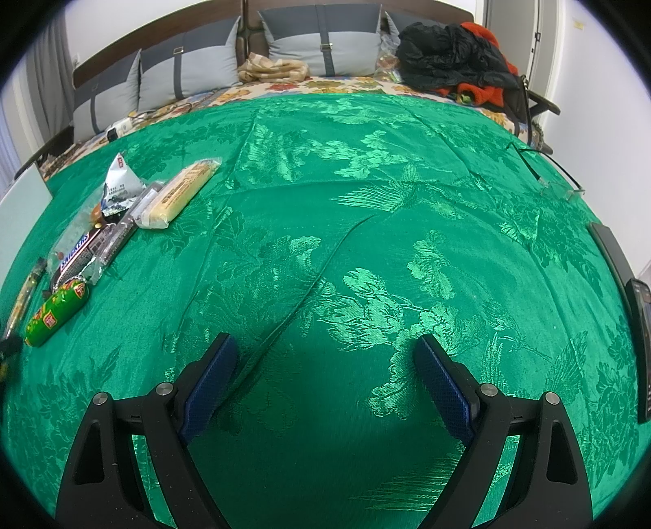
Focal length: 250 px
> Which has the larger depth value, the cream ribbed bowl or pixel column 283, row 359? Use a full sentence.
I can't see the cream ribbed bowl here.
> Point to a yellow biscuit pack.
column 183, row 191
